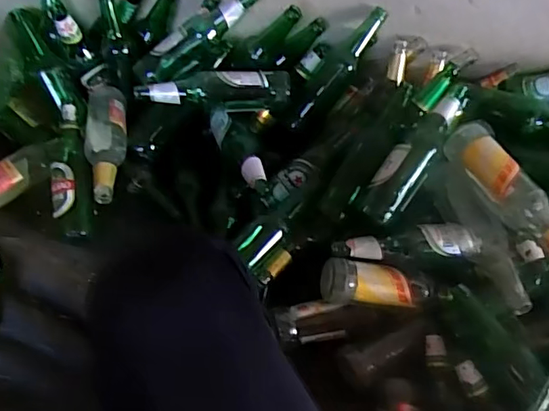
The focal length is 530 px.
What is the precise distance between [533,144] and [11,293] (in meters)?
0.872

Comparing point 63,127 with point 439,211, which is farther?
point 63,127

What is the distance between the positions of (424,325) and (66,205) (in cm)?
61.5

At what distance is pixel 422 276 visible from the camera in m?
0.819

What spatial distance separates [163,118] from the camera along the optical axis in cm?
101.2

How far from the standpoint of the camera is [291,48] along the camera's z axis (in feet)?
3.105

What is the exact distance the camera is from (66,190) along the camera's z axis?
2.956 ft

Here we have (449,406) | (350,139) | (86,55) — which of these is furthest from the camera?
(86,55)

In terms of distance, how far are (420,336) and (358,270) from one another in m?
0.146

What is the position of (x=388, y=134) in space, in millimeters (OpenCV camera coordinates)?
(185, -116, 858)

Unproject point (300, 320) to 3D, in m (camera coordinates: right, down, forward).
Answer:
(0.041, 0.182, 0.840)

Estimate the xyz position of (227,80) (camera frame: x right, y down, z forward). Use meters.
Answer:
(-0.079, -0.210, 0.897)

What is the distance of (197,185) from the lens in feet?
3.123

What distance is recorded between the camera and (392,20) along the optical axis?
0.926 meters

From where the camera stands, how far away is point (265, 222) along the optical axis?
843mm

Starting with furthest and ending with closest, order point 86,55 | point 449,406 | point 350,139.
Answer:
point 86,55, point 350,139, point 449,406

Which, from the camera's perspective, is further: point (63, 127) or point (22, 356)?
point (63, 127)

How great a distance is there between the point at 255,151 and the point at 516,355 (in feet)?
1.689

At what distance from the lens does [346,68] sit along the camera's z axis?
0.928 meters

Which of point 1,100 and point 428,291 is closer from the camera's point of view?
point 428,291

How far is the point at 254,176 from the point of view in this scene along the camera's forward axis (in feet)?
2.779

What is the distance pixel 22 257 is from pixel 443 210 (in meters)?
0.682

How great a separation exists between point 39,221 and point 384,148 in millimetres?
599
